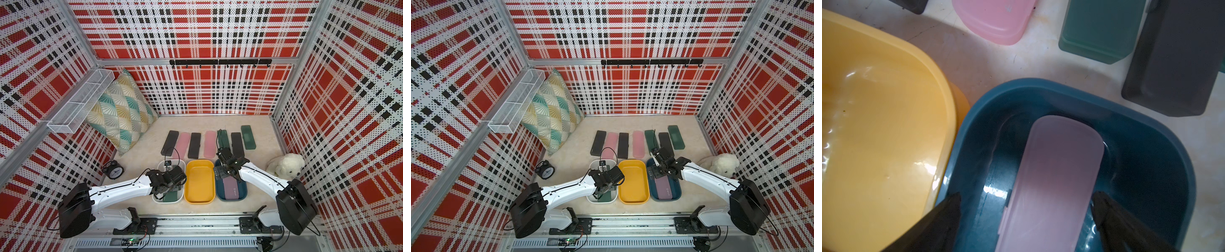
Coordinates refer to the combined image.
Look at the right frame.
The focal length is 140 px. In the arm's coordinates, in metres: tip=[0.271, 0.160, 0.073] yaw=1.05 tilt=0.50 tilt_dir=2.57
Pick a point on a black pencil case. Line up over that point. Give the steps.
Black pencil case: at (1175, 65)
Spot straight below the gripper: (1027, 179)
Gap right in the picture ≈ 0.147 m
Gap up in the picture ≈ 0.108 m
Picture right, in the arm's axes = (cos(yaw), sin(yaw)) = (cos(1.05), sin(1.05)) = (0.498, 0.867)
Picture up, in the arm's axes = (-sin(yaw), cos(yaw)) = (-0.867, 0.498)
Move = gap right · picture right + gap up · picture up = 0.147 · (0.498, 0.867) + 0.108 · (-0.867, 0.498) = (-0.020, 0.181) m
Goal = tip + move = (0.271, 0.160) + (-0.020, 0.181) = (0.251, 0.341) m
Length of the move = √((-0.020)² + 0.181²) = 0.182 m
Lined up to begin with (within 0.02 m)? 0.182 ≥ 0.02, so no
